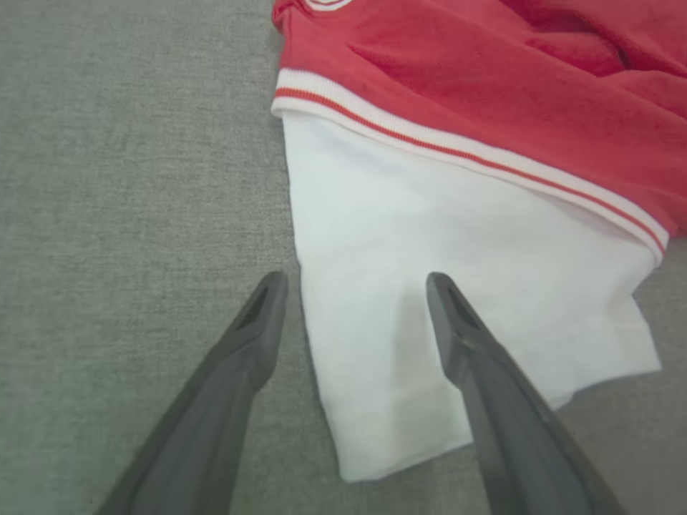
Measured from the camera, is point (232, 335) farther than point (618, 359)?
No
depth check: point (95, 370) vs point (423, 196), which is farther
Point (423, 196)
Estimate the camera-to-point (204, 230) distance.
11 cm
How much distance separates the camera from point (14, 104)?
12 cm
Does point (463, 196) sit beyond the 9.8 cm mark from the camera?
Yes
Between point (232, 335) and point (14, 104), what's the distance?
12 cm
